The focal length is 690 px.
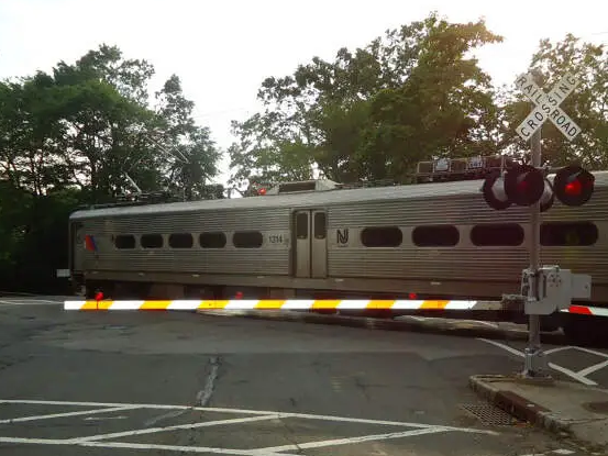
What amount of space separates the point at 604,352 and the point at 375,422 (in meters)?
6.68

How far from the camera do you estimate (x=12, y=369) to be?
34.0ft

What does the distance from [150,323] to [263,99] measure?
3364 cm

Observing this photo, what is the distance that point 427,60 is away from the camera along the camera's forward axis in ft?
93.8

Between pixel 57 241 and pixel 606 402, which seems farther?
pixel 57 241

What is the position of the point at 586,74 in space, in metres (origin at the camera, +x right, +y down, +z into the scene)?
(12.31, -6.70, 29.63)

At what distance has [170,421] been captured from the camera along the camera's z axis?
7.04 metres

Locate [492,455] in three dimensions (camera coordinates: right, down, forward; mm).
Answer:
(1610, 1947, 5871)

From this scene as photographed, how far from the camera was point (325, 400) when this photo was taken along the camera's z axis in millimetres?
8200

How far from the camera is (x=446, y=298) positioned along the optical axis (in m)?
14.8

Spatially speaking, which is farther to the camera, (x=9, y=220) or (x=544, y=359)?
(x=9, y=220)

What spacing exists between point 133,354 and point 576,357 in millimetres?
7468

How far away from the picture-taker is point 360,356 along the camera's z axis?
1152cm

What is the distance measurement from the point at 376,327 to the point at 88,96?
3168cm

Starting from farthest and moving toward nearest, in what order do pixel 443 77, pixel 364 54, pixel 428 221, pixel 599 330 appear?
pixel 364 54 → pixel 443 77 → pixel 428 221 → pixel 599 330

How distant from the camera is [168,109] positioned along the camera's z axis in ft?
184

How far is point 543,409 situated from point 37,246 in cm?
4297

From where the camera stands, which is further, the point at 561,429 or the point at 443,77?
the point at 443,77

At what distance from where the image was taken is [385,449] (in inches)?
236

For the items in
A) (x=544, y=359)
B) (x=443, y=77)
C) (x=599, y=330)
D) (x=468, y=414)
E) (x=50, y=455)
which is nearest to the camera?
(x=50, y=455)

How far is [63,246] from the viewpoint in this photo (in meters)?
45.0

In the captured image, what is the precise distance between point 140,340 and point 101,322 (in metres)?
3.84

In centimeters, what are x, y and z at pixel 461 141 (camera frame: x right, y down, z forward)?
(675, -373, 2936)
